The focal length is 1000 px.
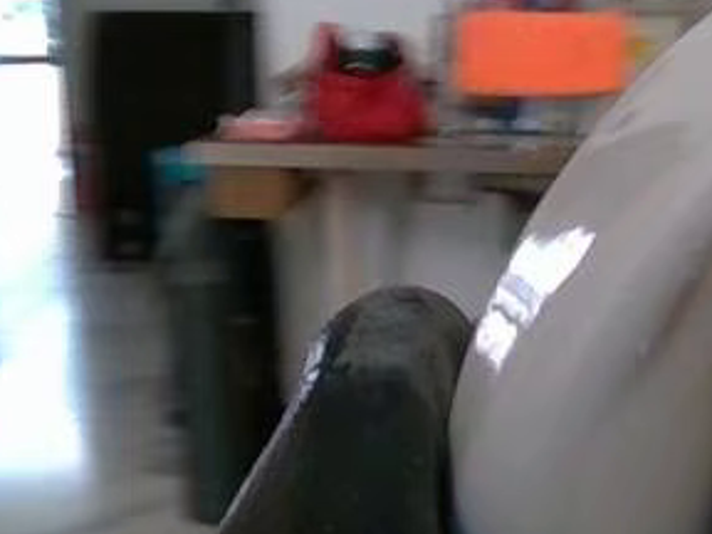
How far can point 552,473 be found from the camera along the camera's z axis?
2.47 inches

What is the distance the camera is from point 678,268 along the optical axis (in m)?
0.062

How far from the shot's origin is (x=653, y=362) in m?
0.062

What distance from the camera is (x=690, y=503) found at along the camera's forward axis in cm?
6.2

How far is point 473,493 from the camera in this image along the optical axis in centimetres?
6.7

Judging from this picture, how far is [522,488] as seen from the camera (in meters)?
0.064

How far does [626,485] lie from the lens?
6.2 cm
